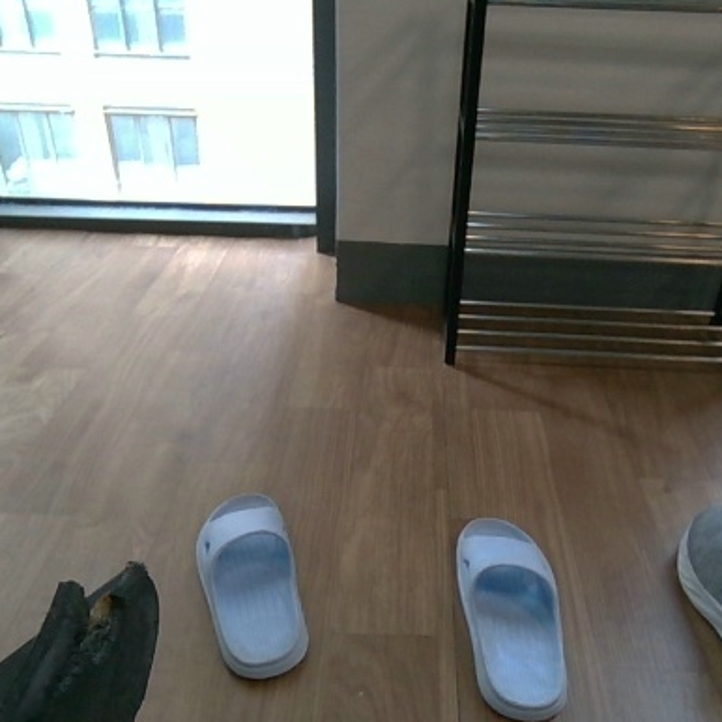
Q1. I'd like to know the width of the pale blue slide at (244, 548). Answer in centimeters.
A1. 8.7 cm

